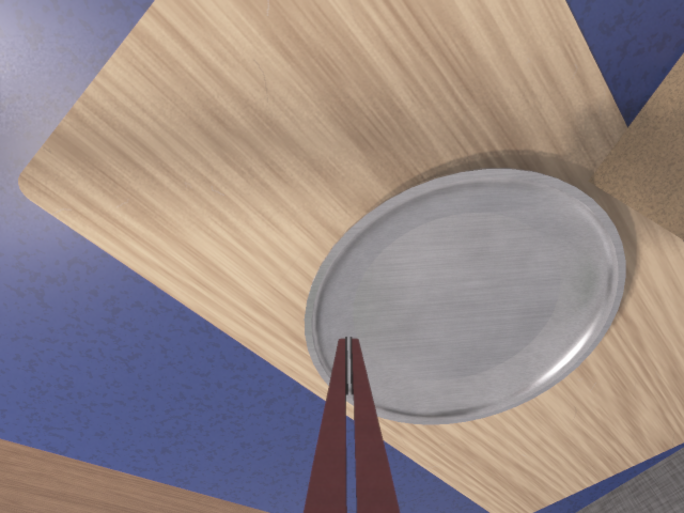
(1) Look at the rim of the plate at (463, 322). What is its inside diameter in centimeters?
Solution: 20.2 centimetres.
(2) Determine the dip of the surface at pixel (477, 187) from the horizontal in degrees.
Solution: 24 deg.
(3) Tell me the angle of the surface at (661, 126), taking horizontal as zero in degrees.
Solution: 90 deg.
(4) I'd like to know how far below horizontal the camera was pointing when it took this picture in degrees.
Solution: 58 deg.
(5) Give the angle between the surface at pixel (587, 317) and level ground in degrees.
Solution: 29 deg.
